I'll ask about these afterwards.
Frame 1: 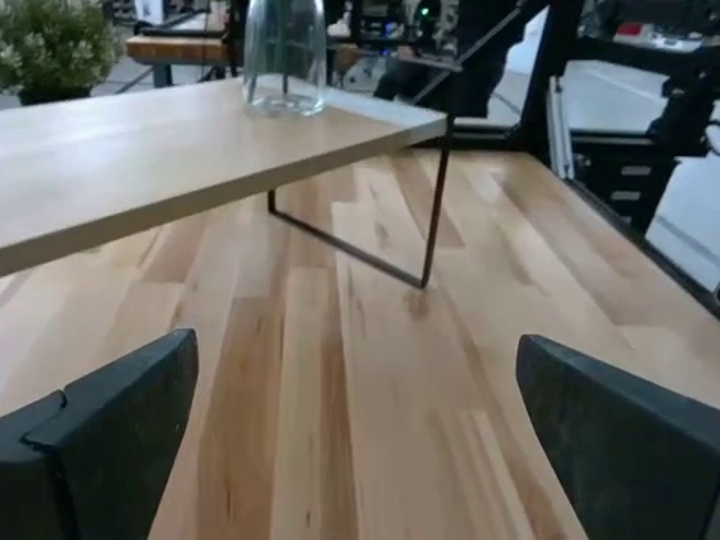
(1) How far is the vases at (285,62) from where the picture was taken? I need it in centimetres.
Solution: 32.7 cm.
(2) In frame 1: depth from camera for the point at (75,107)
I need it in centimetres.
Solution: 32.0 cm.
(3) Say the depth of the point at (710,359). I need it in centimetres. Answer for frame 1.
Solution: 37.9 cm.
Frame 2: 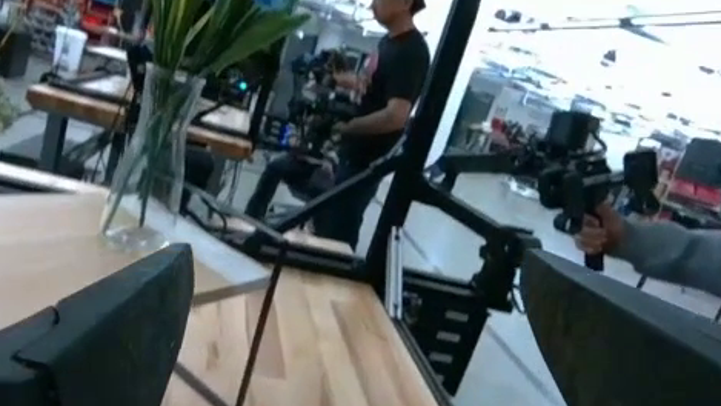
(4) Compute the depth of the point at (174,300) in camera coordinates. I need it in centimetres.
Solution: 9.2 cm.
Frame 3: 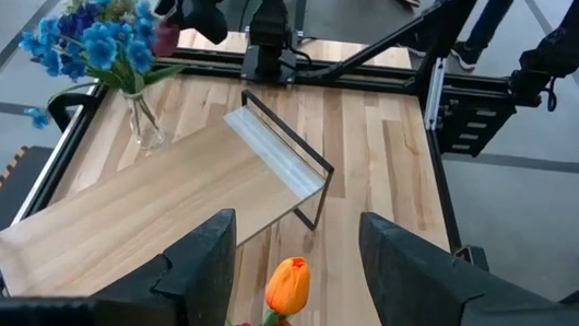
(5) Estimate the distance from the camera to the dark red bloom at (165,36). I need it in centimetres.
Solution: 48.3 cm.
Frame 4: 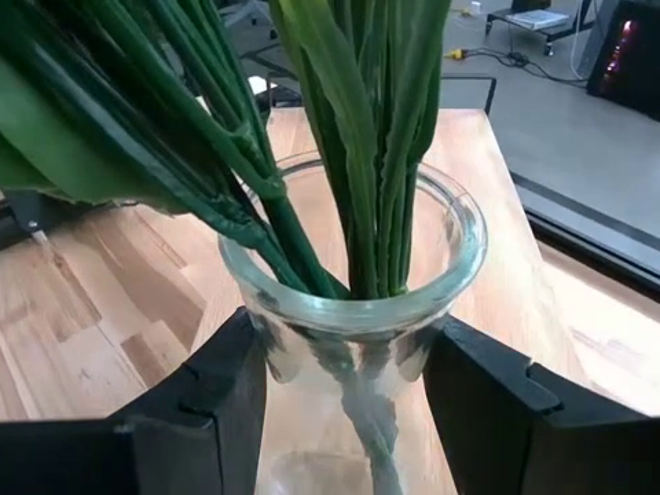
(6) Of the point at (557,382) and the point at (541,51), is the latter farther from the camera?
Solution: Yes.
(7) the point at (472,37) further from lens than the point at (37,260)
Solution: Yes.
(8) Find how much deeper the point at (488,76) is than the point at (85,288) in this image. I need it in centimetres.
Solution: 225.8 cm.
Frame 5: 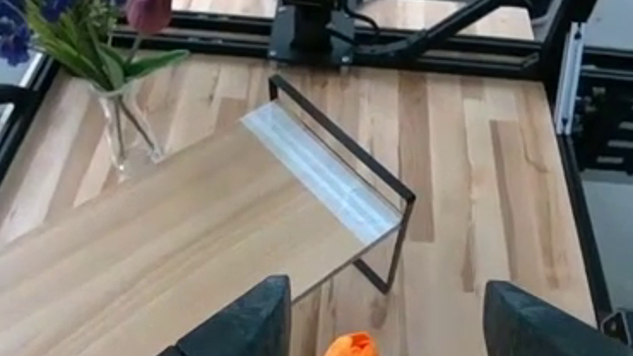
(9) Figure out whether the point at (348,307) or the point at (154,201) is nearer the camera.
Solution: The point at (154,201).
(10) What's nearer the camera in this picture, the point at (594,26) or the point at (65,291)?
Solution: The point at (65,291).
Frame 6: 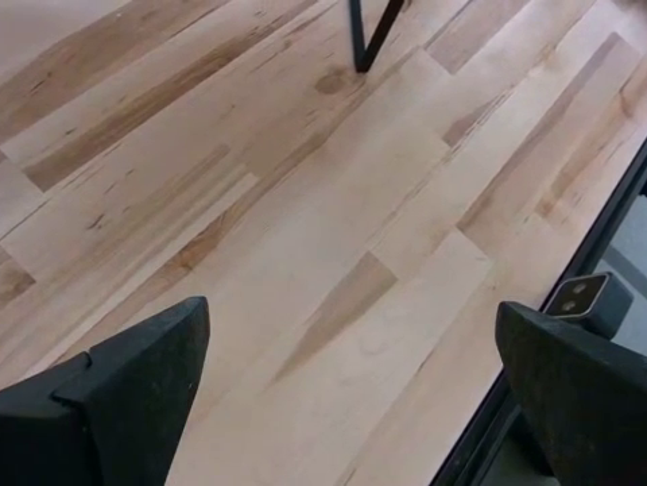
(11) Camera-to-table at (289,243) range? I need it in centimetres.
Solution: 31.4 cm.
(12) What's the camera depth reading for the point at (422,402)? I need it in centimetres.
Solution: 30.4 cm.
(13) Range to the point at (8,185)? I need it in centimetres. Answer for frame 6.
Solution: 27.7 cm.
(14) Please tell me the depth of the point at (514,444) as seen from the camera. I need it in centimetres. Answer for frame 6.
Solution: 31.3 cm.
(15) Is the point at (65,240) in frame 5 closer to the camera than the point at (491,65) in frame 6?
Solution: No.
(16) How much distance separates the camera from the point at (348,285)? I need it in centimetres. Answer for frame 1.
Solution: 42.6 cm.
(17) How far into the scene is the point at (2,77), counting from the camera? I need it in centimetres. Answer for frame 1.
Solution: 53.6 cm.
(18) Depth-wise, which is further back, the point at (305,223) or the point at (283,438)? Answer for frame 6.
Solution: The point at (305,223).
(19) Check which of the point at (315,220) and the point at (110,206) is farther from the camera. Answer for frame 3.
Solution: The point at (315,220).
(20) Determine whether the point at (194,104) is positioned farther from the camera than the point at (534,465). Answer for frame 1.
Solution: Yes.
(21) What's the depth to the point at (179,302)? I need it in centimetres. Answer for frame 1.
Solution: 38.6 cm.
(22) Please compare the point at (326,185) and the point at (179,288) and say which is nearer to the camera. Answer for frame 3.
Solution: The point at (179,288).
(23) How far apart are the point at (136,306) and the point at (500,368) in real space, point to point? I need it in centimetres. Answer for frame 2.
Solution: 288.9 cm.
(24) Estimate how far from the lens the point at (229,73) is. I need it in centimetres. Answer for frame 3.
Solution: 84.3 cm.
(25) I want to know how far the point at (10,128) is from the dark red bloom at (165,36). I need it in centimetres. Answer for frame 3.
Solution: 177.4 cm.
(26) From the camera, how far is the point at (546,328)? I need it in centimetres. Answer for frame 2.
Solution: 10.2 cm.
